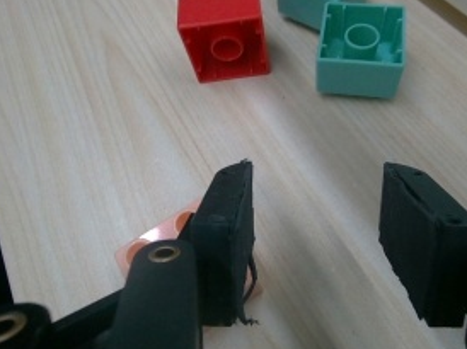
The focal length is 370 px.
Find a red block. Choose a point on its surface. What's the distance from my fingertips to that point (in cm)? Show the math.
Where the fingertips would meet: pixel (314, 187), depth: about 11.2 cm
Red block: pixel (219, 12), depth: about 13.8 cm
Ahead = object depth - fingertip depth = 13.8 - 11.2 = 2.6 cm
Right of the fingertips: about -3.4 cm
Down from the fingertips: about -6.4 cm
Total distance = sqrt(ahead^2 + right^2 + down^2) = sqrt(2.6^2 + (-3.4)^2 + (-6.4)^2) = 7.7 cm
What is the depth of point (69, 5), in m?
0.193
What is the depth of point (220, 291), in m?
0.074
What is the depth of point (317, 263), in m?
0.124
